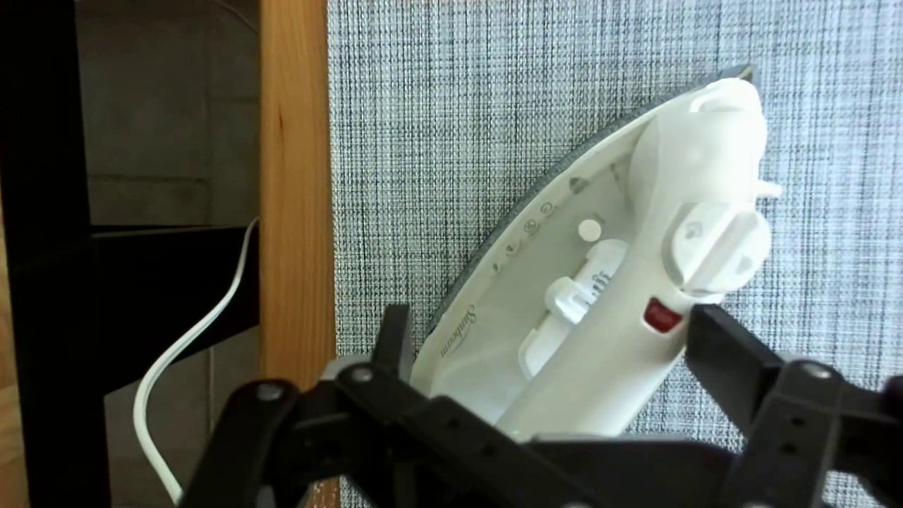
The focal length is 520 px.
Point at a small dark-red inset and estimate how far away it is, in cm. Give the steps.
Location: (662, 316)
Opposite edges: (646, 307), (674, 327)
Size in the image = √((674 - 646)² + (327 - 307)²) = 34 px
True size ≈ 1.0 cm
Distance = focal length · true size / size in the image = 520 · 1.0 / 34 = 15.3 cm
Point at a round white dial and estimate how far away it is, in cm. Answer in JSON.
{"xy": [719, 248], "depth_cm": 16.0}
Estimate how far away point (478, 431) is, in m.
0.090
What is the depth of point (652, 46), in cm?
25.5
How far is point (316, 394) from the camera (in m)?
0.117
